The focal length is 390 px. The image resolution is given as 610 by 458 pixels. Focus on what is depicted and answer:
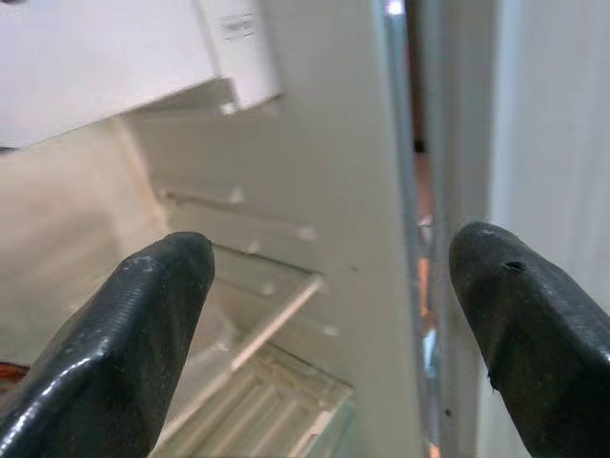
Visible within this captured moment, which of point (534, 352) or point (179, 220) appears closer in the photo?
point (534, 352)

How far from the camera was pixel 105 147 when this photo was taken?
451 millimetres

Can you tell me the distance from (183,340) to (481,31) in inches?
7.98

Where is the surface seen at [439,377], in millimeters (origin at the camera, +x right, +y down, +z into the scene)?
(127, 143, 372)

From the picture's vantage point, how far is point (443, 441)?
430 millimetres

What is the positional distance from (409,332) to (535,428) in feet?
0.981

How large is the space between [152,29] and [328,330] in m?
0.331

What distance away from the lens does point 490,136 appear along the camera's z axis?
0.219 m

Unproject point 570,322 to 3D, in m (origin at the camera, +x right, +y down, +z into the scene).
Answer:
(0.041, 0.015, 0.061)

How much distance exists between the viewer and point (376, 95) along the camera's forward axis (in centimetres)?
24.2

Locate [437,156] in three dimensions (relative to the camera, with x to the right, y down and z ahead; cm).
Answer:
(8.2, -4.5, 24.5)

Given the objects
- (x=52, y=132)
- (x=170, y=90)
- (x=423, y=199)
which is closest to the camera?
(x=52, y=132)

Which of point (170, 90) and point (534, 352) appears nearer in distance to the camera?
point (534, 352)

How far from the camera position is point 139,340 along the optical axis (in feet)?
0.203

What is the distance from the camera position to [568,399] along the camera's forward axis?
0.061m

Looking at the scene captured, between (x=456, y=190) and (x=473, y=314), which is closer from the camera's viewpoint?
(x=473, y=314)

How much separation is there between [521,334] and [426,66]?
18.7cm

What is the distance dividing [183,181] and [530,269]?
1.349 ft

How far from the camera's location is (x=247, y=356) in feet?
1.012

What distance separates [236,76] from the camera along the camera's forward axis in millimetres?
253

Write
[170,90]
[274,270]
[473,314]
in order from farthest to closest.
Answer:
[274,270] → [170,90] → [473,314]

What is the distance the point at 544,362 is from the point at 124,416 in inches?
2.71

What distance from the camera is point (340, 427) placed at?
472 millimetres
